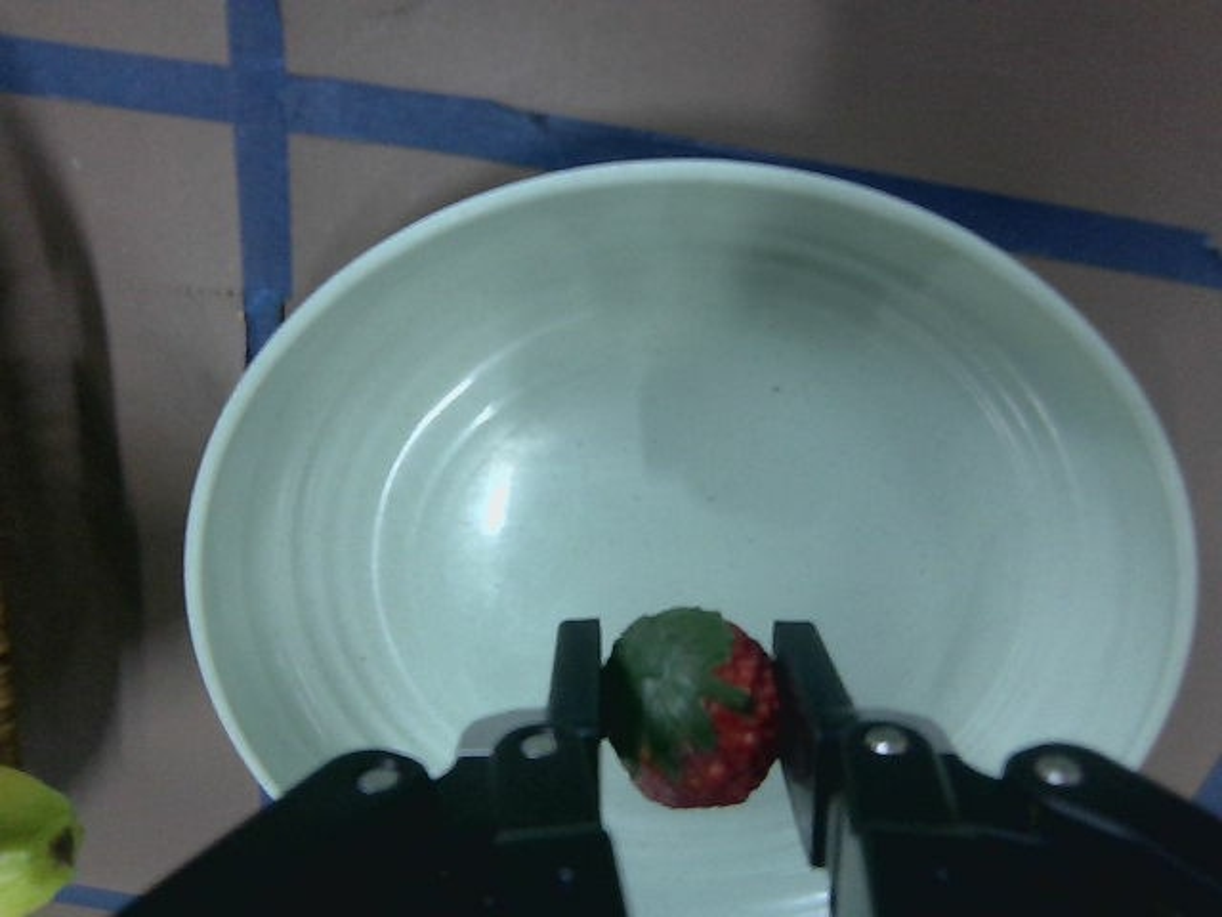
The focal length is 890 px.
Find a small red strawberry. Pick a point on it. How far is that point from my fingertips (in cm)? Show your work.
Where the fingertips would meet: pixel (691, 672), depth ≈ 15.9 cm
Small red strawberry: pixel (690, 682), depth ≈ 13.5 cm
Ahead = object depth - fingertip depth = 13.5 - 15.9 = -2.4 cm
Right of the fingertips ≈ -0.2 cm
Down from the fingertips ≈ -0.4 cm
Straight-line distance = sqrt(ahead^2 + right^2 + down^2) = sqrt((-2.4)^2 + (-0.2)^2 + (-0.4)^2) = 2.4 cm
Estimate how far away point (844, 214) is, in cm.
14.3
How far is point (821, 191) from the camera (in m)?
0.138
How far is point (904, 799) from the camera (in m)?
0.099
